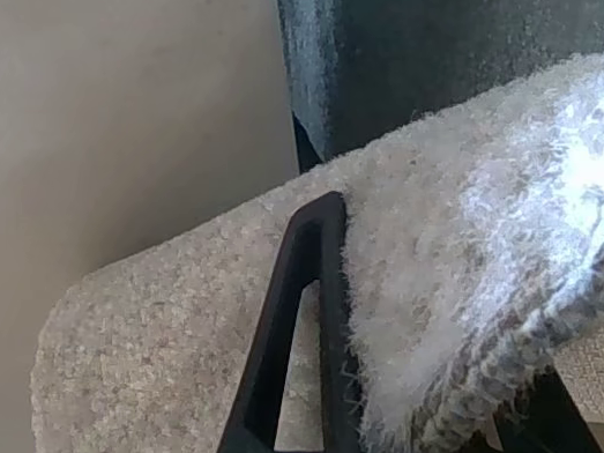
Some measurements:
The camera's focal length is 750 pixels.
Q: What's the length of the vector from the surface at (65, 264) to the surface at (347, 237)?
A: The distance is about 14.7 centimeters.
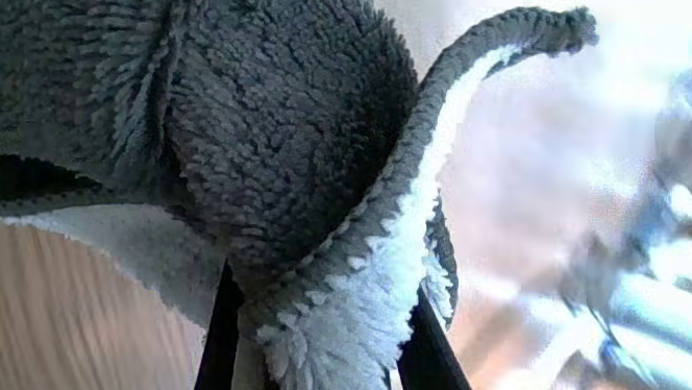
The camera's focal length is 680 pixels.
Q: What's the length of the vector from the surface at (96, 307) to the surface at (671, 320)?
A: The distance is about 158.2 centimeters.
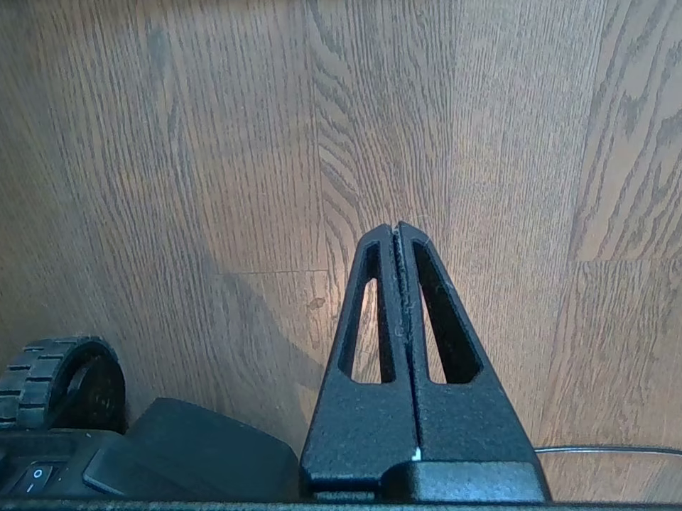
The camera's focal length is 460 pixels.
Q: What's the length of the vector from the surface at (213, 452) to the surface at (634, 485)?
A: The distance is about 53.7 centimeters.
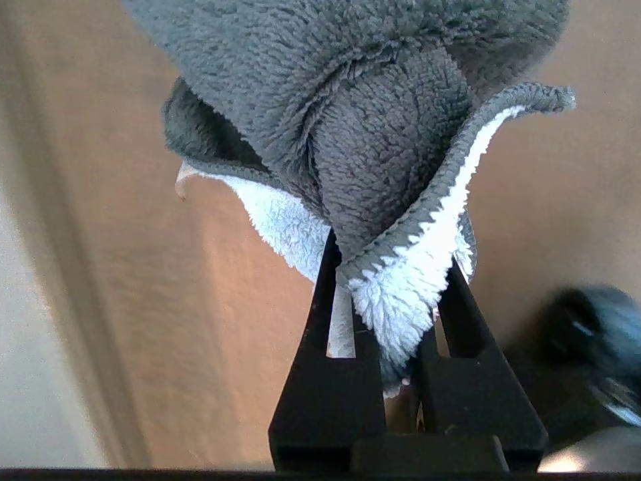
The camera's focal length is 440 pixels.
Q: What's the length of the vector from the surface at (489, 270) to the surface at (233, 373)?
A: The distance is about 36.6 centimeters.
